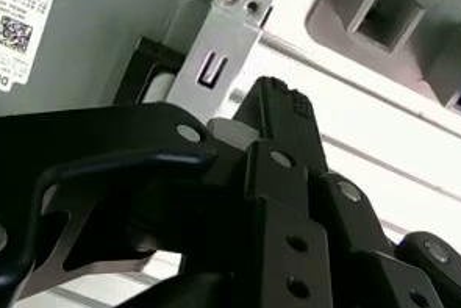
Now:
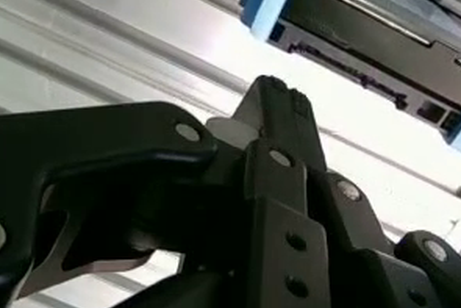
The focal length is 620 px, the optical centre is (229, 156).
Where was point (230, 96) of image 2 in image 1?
[403, 183]
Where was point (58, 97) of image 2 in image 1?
hidden
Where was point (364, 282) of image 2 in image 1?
on the gripper
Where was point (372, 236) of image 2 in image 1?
on the gripper
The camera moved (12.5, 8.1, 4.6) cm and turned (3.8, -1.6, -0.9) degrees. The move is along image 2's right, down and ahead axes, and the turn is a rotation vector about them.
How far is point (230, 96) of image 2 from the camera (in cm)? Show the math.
Same point in image 1: (403, 183)
Lens distortion: small
Without the rotation = (403, 183) rotated by (-3.8, 1.6, 0.9) degrees = (422, 228)
Disparity in x = 422 - 230 = 192 px
Pixels from centre = 422 - 229 = 193 px
Depth = (focal length × move right - pixels from centre × move ahead) / disparity = (620 × 12.5 - 193 × 4.6) / 192 = (7750 - 887.8) / 192 = 6862.2 / 192 = 35.7 cm
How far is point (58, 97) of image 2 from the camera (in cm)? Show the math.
Same point in image 1: hidden, so can't triangulate
Depth by eye ≈ 36.2 cm
